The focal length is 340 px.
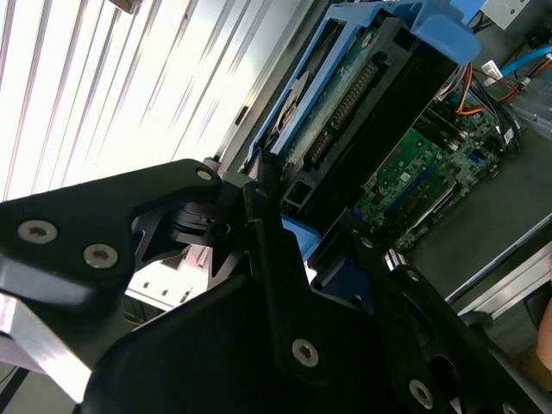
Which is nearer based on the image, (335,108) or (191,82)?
(335,108)

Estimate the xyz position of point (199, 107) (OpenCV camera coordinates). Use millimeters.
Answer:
(-109, -143, 497)

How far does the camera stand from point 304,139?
13.7cm

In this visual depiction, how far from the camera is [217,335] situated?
0.220 feet

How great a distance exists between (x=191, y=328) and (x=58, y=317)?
0.024 m

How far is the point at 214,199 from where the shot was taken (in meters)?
0.110

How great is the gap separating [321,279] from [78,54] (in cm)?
49.9

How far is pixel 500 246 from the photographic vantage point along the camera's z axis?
0.417m

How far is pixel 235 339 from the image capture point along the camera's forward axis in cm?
6.8

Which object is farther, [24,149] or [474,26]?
[24,149]

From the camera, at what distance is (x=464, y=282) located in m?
0.437

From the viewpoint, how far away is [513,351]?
230.5 cm

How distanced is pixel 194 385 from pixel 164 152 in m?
0.515

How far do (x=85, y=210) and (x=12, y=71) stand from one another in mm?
550

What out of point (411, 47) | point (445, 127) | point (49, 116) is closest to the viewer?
point (411, 47)

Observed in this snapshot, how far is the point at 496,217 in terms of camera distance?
0.454m

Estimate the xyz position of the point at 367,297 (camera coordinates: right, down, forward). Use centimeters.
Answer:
(2.6, 2.6, 9.5)

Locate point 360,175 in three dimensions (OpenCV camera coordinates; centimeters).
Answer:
(3.1, -1.1, 12.3)

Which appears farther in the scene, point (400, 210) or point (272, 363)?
point (400, 210)

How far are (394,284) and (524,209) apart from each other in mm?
420

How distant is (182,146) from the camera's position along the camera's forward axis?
52.8 cm

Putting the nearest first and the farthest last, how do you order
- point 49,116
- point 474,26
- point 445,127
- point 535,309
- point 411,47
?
point 411,47 → point 474,26 → point 445,127 → point 49,116 → point 535,309

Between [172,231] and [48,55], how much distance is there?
502mm
